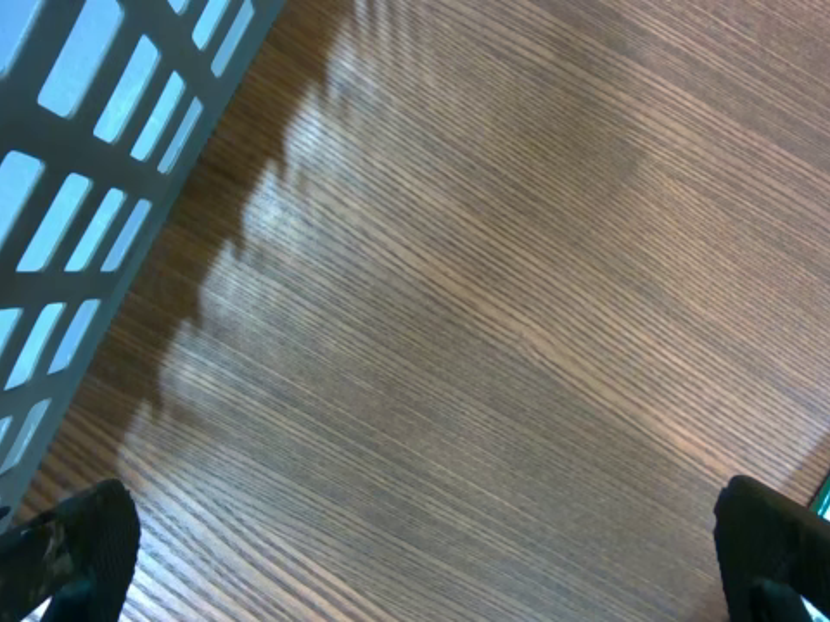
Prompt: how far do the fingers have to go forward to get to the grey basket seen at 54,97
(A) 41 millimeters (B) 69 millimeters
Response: B

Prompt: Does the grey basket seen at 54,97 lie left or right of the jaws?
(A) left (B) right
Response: A

